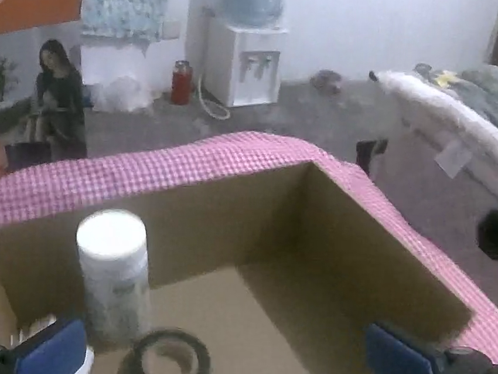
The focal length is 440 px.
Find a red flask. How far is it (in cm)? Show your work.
Pixel: (183, 83)
Endpoints: (180, 105), (183, 60)
Apparent span = sqrt((183 - 180)**2 + (105 - 60)**2) = 45 px
Actual span ~ 17.7 cm
Distance from the camera = focal length * actual span / apparent span = 440 * 17.7 / 45 = 173.1 cm
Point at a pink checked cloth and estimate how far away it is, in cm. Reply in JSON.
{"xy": [132, 177], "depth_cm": 49.5}
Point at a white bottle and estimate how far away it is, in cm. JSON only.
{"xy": [114, 274], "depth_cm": 28.5}
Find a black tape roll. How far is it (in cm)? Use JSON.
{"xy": [167, 364], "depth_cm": 32.6}
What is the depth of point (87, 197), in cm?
46.4
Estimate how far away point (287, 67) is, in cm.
193.9
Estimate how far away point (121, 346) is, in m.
0.334
